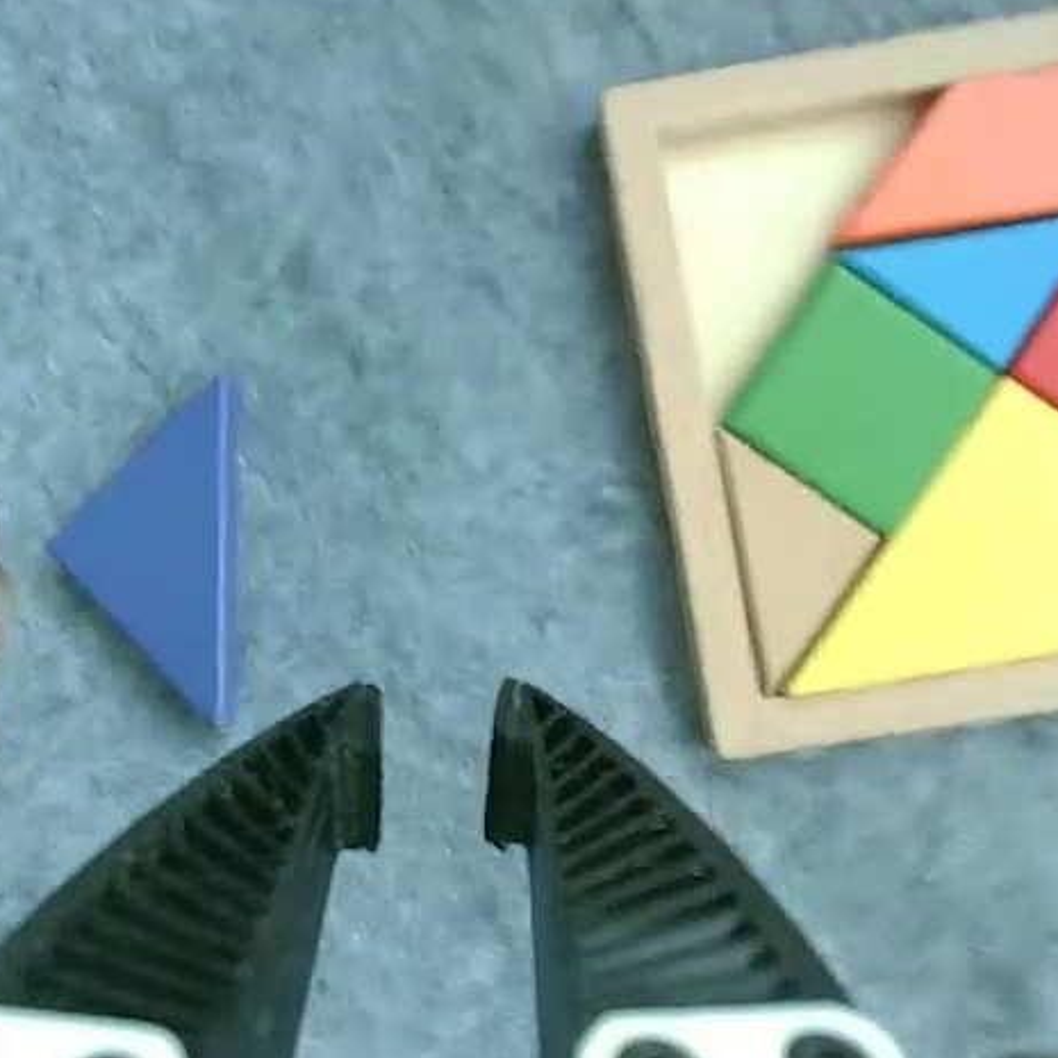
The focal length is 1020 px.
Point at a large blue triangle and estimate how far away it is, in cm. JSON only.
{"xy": [144, 544], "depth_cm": 18.8}
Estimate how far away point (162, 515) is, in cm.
18.8
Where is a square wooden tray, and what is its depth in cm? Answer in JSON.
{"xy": [717, 144], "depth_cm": 18.8}
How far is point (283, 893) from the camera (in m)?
0.09
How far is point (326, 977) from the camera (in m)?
0.19
